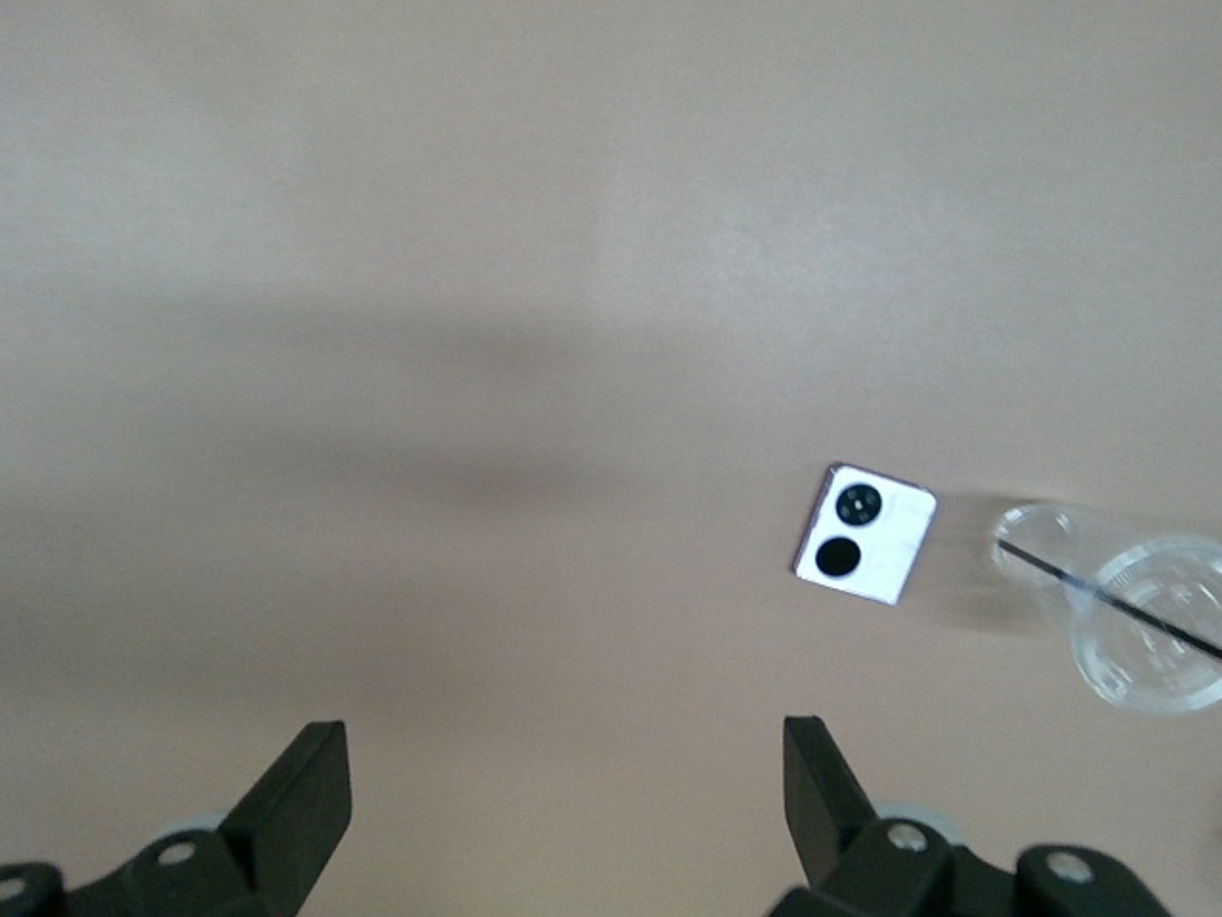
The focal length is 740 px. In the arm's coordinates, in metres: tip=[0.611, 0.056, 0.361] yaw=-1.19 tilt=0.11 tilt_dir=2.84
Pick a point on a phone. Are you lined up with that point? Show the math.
Phone: at (883, 541)
Going straight down, the gripper lands at: (631, 442)
Gap right in the picture: about 0.176 m
Gap up in the picture: about -0.069 m
Picture right, in the arm's axes = (cos(yaw), sin(yaw)) = (cos(-1.19), sin(-1.19)) = (0.372, -0.928)
Picture up, in the arm's axes = (-sin(yaw), cos(yaw)) = (0.928, 0.372)
Move = gap right * picture right + gap up * picture up = 0.176 * (0.372, -0.928) + (-0.069) * (0.928, 0.372) = (0.001, -0.189) m
Goal = tip + move = (0.611, 0.056) + (0.001, -0.189) = (0.612, -0.133) m
Distance to move = sqrt(0.001^2 + (-0.189)^2) = 0.189 m
Lined up (within 0.02 m)? 0.189 >= 0.02, so no
